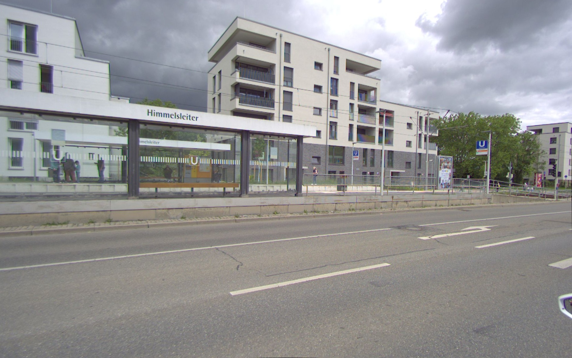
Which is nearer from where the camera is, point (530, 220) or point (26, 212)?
point (26, 212)

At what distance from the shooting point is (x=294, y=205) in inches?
459

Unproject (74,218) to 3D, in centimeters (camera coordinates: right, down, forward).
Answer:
(-584, 97, 803)

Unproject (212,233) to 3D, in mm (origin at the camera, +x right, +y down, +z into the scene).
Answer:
(-2090, 1386, 8083)

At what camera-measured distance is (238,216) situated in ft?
33.6

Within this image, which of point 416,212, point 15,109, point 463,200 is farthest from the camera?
point 463,200

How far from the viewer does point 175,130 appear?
36.7 ft

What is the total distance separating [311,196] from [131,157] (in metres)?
6.71

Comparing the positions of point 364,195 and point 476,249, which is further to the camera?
point 364,195

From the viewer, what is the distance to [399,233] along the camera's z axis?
8.42 meters

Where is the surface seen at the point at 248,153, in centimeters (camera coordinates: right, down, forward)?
(-145, -96, 1071)

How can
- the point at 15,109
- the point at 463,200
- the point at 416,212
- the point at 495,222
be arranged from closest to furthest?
1. the point at 15,109
2. the point at 495,222
3. the point at 416,212
4. the point at 463,200

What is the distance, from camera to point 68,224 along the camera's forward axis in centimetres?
795

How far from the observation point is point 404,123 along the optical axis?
158 ft

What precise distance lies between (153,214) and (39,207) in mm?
2722

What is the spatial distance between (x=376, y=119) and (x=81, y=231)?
42.8 m

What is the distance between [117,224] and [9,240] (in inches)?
86.8

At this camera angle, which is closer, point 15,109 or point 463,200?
point 15,109

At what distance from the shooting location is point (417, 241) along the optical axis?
7214 mm

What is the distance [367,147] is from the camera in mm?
44112

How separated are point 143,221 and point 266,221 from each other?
152 inches

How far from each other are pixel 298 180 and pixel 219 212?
3.46 meters

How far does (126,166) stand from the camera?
8.70 m
